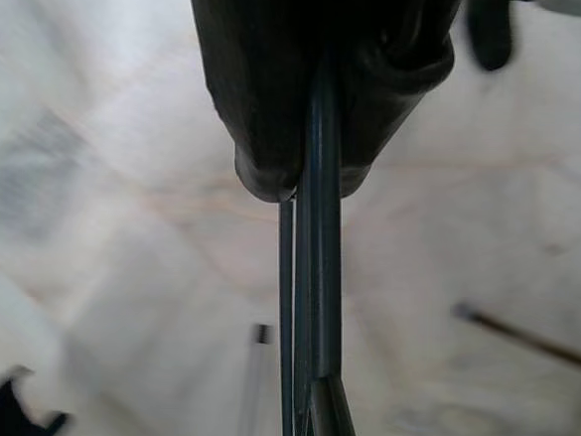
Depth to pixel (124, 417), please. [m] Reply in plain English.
About 0.734 m.
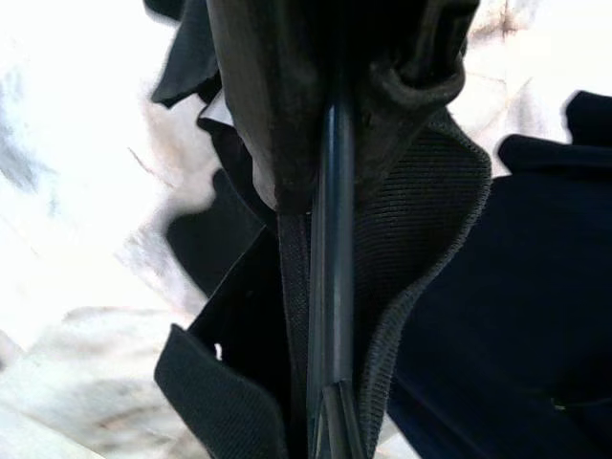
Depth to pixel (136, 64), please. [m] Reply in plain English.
About 0.578 m.
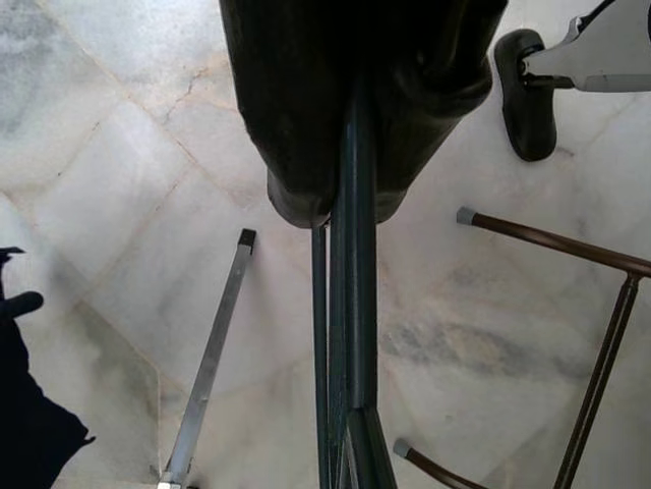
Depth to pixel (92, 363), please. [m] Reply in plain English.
About 0.656 m.
